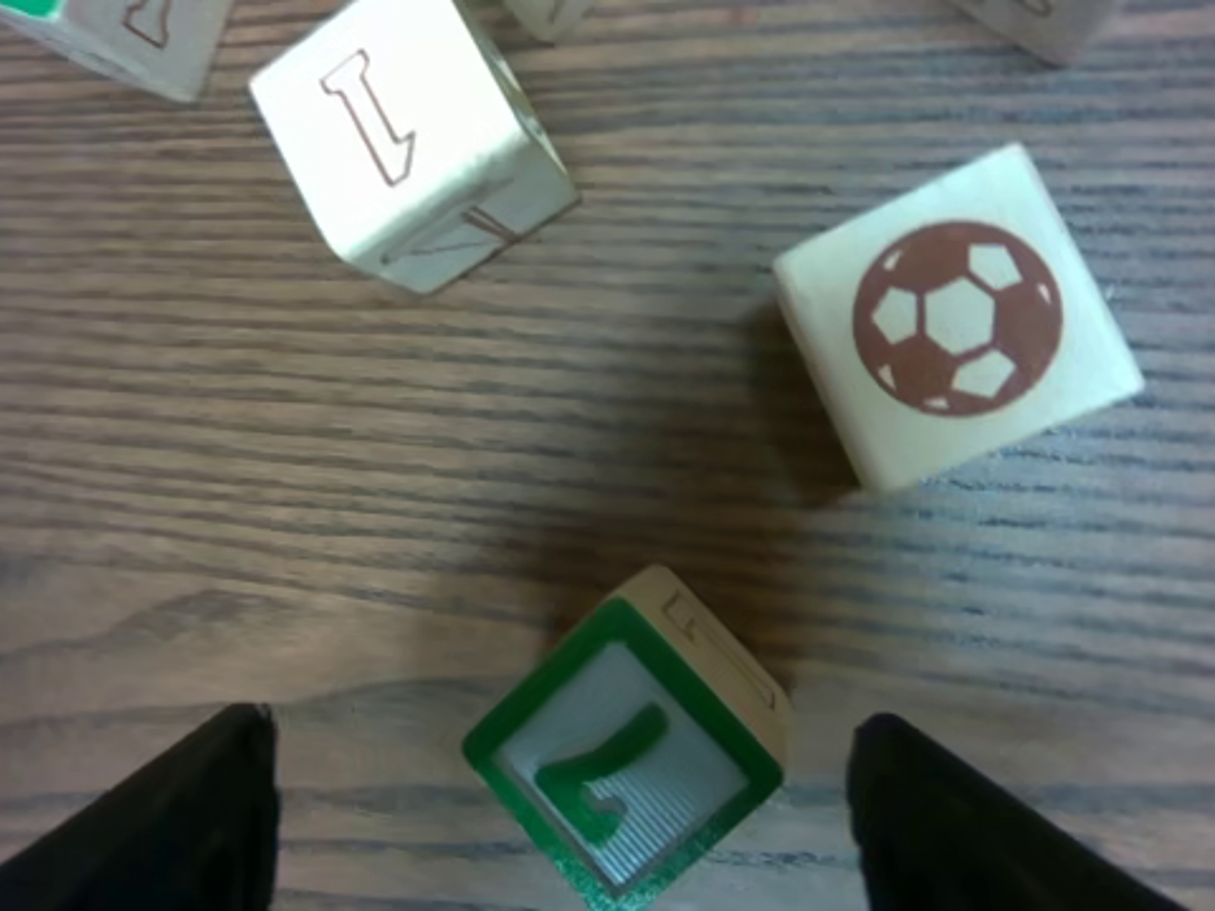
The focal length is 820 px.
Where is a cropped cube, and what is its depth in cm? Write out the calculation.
Location: (626, 750)
Endpoints: (553, 651), (721, 837)
Span in pixels = √((721 − 553)² + (837 − 651)²) = 251 px
True span ≈ 2.9 cm
Distance = focal length × true span / span in pixels = 820 × 2.9 / 251 = 9.5 cm
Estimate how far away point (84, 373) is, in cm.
15.6
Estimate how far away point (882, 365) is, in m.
0.091
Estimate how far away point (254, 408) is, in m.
0.147
